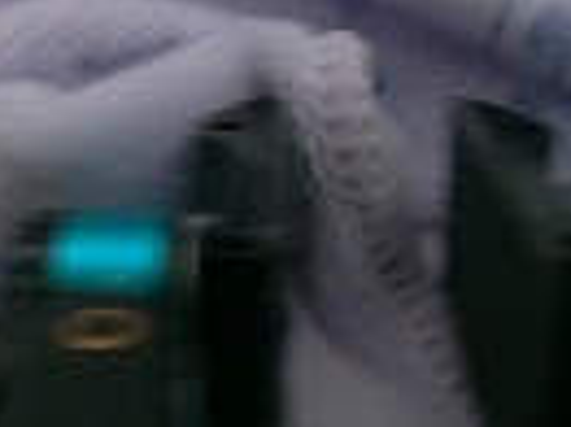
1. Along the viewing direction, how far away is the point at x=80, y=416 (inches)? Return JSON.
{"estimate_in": 2.5}
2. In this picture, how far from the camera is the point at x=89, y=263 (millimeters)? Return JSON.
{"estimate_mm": 81}
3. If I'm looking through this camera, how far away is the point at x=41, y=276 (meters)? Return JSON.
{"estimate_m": 0.080}
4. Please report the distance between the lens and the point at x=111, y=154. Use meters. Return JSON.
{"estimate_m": 0.102}
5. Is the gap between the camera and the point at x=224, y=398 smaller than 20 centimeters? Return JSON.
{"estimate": true}
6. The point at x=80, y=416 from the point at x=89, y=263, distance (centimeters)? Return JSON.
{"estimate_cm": 2.0}
